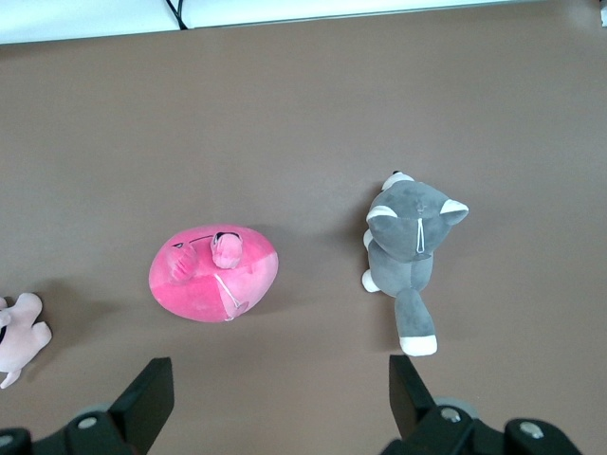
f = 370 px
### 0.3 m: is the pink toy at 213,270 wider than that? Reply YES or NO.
NO.

